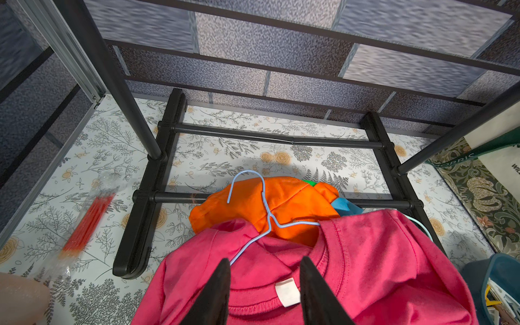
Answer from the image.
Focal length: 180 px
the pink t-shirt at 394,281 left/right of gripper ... right
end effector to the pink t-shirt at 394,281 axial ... 7.5 centimeters
